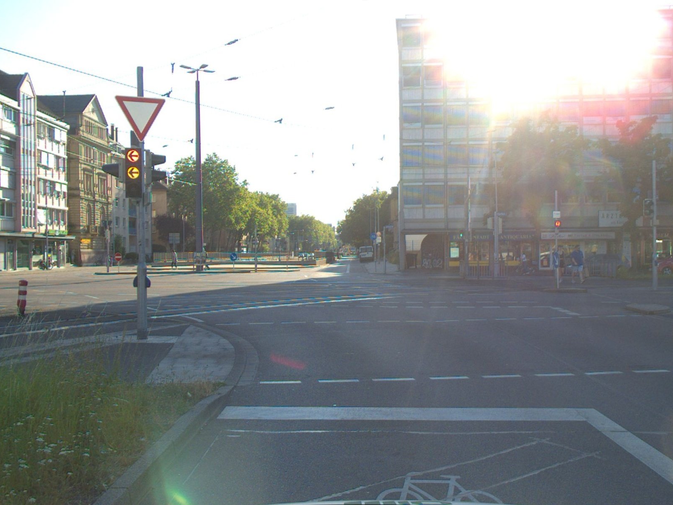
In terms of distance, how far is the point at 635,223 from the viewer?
48.4m

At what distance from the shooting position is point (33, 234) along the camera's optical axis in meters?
72.9

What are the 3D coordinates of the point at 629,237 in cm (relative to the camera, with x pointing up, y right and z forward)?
(109, 2333, 5317)

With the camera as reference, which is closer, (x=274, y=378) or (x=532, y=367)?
(x=274, y=378)

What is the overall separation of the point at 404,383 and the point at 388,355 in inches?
83.7

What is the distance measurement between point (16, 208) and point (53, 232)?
6269 mm

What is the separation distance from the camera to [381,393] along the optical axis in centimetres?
741

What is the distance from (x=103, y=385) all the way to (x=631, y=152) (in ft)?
161

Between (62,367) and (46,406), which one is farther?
(62,367)

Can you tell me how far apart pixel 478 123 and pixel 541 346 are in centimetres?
4559

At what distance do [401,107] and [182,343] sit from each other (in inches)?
1828

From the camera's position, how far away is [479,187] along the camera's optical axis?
148ft

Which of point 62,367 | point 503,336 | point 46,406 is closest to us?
point 46,406

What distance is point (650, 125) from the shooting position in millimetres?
47947

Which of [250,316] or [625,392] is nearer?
[625,392]

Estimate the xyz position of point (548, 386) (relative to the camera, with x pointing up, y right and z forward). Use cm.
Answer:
(-146, 243, 771)

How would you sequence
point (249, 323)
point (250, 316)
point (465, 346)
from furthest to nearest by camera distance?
point (250, 316), point (249, 323), point (465, 346)

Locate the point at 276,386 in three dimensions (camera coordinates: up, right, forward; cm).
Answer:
(-145, -69, 777)

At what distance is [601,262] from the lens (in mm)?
37797

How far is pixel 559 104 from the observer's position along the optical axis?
53.8 m

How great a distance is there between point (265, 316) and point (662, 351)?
868 centimetres

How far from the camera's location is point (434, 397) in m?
7.14

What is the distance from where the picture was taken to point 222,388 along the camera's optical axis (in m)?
7.54
